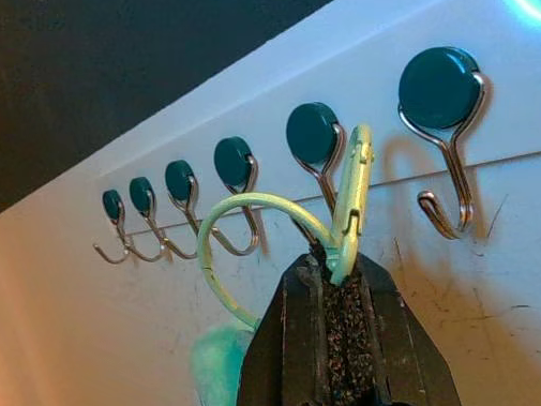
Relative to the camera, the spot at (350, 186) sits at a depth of 8.9 cm.
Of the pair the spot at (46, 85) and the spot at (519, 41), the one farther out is the spot at (46, 85).
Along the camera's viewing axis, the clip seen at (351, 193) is 8.8 cm out.
